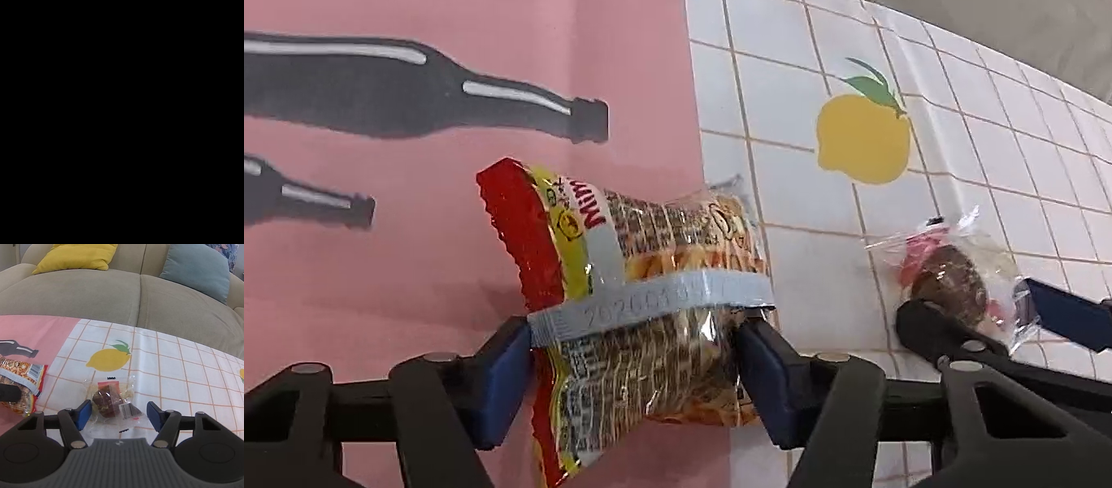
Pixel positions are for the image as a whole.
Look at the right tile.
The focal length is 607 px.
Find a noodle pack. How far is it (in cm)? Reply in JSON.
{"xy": [640, 287], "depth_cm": 13.1}
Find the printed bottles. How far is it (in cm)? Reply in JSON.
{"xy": [371, 94], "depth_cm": 19.4}
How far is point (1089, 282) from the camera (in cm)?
27.6
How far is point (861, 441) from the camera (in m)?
0.074
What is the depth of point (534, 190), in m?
0.140
